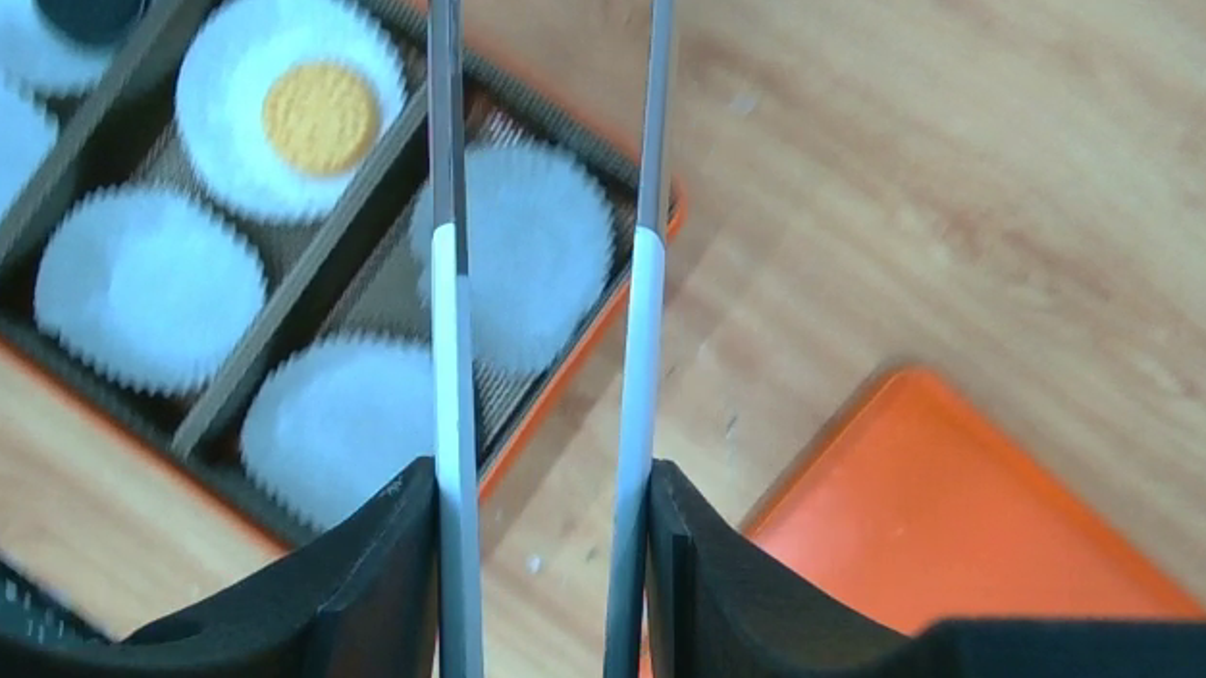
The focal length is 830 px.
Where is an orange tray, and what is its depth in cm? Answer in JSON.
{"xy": [925, 522], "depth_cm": 35.8}
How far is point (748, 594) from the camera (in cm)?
8.4
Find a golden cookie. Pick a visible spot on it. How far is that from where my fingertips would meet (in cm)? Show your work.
Where the fingertips would meet: at (546, 477), depth ≈ 14.9 cm
Golden cookie: at (318, 103), depth ≈ 34.5 cm
Forward = object depth - fingertip depth = 34.5 - 14.9 = 19.6 cm
Right of the fingertips ≈ -10.3 cm
Down from the fingertips ≈ -13.1 cm
Straight-line distance = √(forward² + right² + down²) = √(19.6² + (-10.3)² + (-13.1)²) = 25.7 cm
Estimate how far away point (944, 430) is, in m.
0.357
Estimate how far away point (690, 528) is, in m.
0.106
